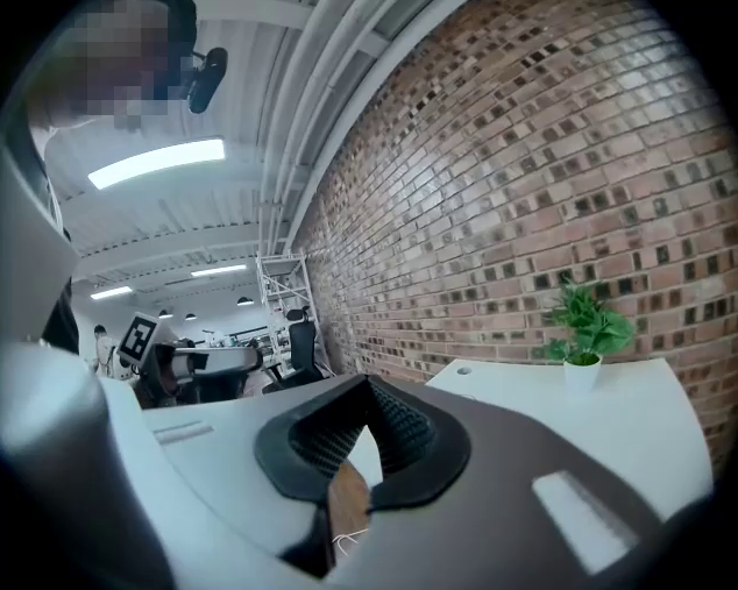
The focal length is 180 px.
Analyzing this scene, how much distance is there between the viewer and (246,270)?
12.980ft

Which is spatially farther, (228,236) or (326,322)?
(228,236)

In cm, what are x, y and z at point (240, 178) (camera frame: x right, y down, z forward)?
(-146.7, -131.8, 151.2)

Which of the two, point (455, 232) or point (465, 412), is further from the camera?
point (455, 232)

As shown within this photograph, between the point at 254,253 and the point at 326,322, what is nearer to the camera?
the point at 326,322

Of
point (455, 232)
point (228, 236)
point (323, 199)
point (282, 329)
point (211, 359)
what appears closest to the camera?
point (211, 359)

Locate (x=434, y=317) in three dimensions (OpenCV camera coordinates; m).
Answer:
(0.312, 0.106, 0.803)

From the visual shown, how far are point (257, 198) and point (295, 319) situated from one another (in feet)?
6.814

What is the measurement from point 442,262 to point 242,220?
3512 mm

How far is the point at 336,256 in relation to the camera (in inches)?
59.71

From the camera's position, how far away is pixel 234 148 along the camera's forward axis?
1262mm

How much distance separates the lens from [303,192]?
200.7 cm

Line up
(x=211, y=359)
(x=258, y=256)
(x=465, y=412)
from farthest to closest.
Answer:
(x=258, y=256) > (x=211, y=359) > (x=465, y=412)

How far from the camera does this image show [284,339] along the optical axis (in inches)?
85.77

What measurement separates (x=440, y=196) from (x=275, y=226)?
107.70 inches

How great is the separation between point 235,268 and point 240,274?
792 mm

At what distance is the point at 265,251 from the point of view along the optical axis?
3489 mm

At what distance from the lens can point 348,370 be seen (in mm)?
1831

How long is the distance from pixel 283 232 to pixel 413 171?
3.083 m

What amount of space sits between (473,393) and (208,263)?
445.9cm

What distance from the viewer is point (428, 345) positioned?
0.866 m

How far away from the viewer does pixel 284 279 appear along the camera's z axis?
2.800 meters

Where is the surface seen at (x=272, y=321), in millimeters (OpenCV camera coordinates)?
(-1237, 349, 2097)
